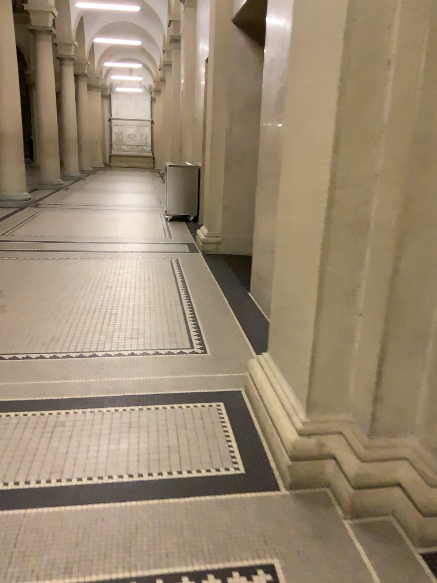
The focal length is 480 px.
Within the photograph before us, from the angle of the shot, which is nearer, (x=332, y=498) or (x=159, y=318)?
(x=332, y=498)

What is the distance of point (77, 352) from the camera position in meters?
3.09

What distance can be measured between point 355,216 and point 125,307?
102 inches

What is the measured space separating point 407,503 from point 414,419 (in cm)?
29

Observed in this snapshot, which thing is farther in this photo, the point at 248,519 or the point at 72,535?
the point at 248,519

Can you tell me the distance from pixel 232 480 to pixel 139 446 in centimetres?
46

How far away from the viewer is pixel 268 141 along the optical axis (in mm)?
4051

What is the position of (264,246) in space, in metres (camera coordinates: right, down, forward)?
(0.40, -0.34, 4.18)

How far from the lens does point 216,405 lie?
2.52 m

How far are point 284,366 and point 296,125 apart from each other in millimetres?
1069

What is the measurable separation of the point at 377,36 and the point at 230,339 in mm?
2217

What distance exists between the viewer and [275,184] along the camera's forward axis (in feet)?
13.0

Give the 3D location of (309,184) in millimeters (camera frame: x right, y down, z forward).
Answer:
(385, -421, 2014)

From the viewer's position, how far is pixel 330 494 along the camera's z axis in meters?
1.86

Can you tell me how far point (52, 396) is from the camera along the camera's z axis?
2.54m

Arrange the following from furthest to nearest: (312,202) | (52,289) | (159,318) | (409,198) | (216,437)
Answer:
(52,289) > (159,318) > (216,437) > (312,202) > (409,198)

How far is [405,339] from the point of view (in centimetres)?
168

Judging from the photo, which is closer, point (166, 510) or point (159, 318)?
point (166, 510)

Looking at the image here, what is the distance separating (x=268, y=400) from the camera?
231 centimetres

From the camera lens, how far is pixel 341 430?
1.90 metres

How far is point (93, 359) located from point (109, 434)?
858 mm

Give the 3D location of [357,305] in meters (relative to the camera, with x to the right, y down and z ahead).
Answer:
(0.53, 0.08, 1.82)

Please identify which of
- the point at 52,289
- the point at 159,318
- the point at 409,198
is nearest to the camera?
the point at 409,198
